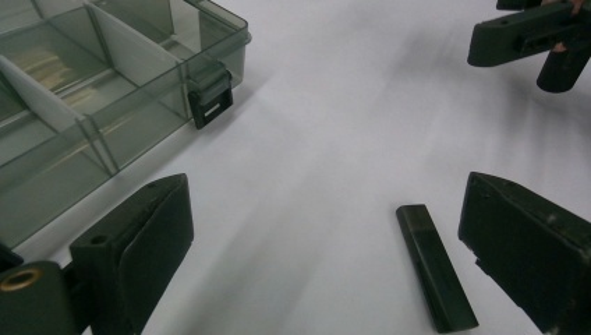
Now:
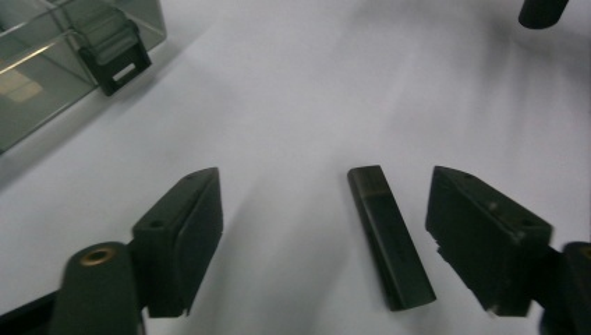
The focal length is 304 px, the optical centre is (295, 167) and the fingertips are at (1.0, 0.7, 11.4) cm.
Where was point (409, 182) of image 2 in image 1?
[449, 220]
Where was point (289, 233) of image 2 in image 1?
[348, 259]
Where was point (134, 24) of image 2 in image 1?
[229, 73]
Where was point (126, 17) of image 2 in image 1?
[225, 68]
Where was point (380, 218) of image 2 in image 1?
[427, 251]
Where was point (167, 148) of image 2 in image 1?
[245, 177]
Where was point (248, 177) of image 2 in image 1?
[314, 208]
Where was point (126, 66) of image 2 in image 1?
[214, 105]
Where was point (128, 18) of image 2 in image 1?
[226, 69]
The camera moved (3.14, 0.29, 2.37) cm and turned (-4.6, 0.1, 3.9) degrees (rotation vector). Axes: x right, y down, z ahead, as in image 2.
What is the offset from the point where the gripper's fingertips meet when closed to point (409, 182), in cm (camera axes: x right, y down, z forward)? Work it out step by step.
In image 1: (449, 220)
Lens distortion: small
With the camera's turn undone = (449, 220) rotated by (4.6, -0.1, -3.9) degrees = (449, 185)
Disparity in x = 449 - 409 = 40 px
Pixels from centre = 449 - 295 = 154 px
Depth = (focal length · move right - pixels from centre · move ahead) / disparity = (304 · 3.14 - 154 · 2.37) / 40 = (954.56 - 364.98) / 40 = 589.58 / 40 = 14.7 cm
Right of the camera = (x - centre x) · depth / focal length = (409 - 295) · 14.7 / 304 = 5.5 cm
Down from the camera = (y - centre y) · depth / focal length = (182 - 167) · 14.7 / 304 = 0.7 cm
From the fingertips = (right, down, depth) - fingertips = (5.5, 0.7, 14.7) - (1.0, 0.7, 11.4) = (4.5, 0.0, 3.3) cm
Between the fingers? no
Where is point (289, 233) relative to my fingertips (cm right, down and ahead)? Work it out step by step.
In image 1: (348, 259)
Lens distortion: small
With the camera's turn undone = (348, 259) rotated by (4.6, -0.1, -3.9) degrees = (352, 229)
Disparity in x = 352 - 289 = 63 px
Pixels from centre = 352 - 295 = 57 px
Depth = (focal length · move right - pixels from centre · move ahead) / disparity = (304 · 3.14 - 57 · 2.37) / 63 = (954.56 - 135.09) / 63 = 819.47 / 63 = 13.0 cm
Right of the camera = (x - centre x) · depth / focal length = (289 - 295) · 13.0 / 304 = -0.3 cm
Down from the camera = (y - centre y) · depth / focal length = (233 - 167) · 13.0 / 304 = 2.8 cm
From the fingertips = (right, down, depth) - fingertips = (-0.3, 2.8, 13.0) - (1.0, 0.7, 11.4) = (-1.3, 2.1, 1.6) cm
Between the fingers? no
